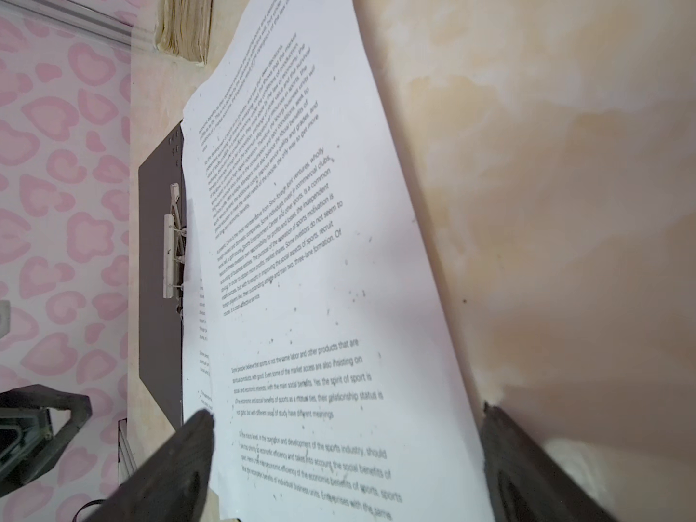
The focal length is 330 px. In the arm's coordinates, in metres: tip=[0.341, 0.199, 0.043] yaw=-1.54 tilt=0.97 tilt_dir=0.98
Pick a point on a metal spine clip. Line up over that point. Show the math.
Metal spine clip: at (172, 252)
Spot straight below the gripper: (414, 395)
Error right in the picture: about -0.241 m
Error up in the picture: about 0.048 m
Picture right, in the arm's axes = (cos(yaw), sin(yaw)) = (cos(-1.54), sin(-1.54)) = (0.031, -1.000)
Picture up, in the arm's axes = (-sin(yaw), cos(yaw)) = (1.000, 0.031)
Move = error right * picture right + error up * picture up = -0.241 * (0.031, -1.000) + 0.048 * (1.000, 0.031) = (0.041, 0.242) m
New position = tip + move = (0.341, 0.199) + (0.041, 0.242) = (0.382, 0.441) m
Length of the move = sqrt(0.041^2 + 0.242^2) = 0.245 m
Lined up already (within 0.02 m)? 0.245 >= 0.02, so no
